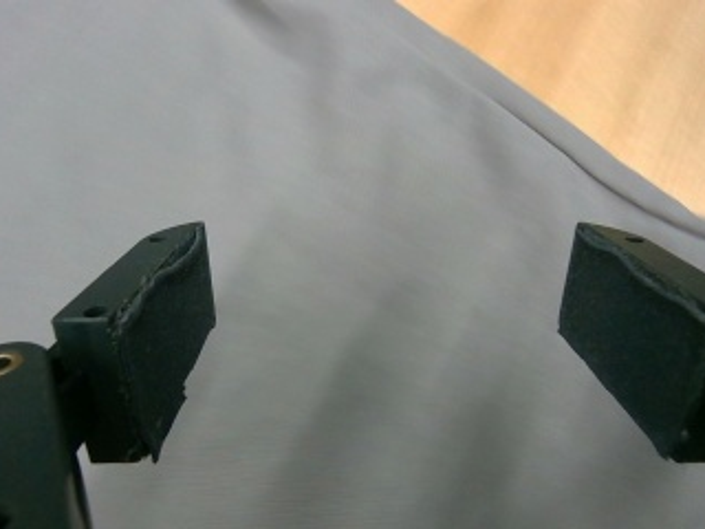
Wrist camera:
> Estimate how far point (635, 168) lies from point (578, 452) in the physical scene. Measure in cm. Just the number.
9.3
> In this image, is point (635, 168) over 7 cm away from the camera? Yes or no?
Yes.
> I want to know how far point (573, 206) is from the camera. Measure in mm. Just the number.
153
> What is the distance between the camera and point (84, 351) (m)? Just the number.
0.069
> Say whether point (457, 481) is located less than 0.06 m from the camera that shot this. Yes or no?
No.
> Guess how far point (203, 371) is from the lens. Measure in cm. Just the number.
14.5
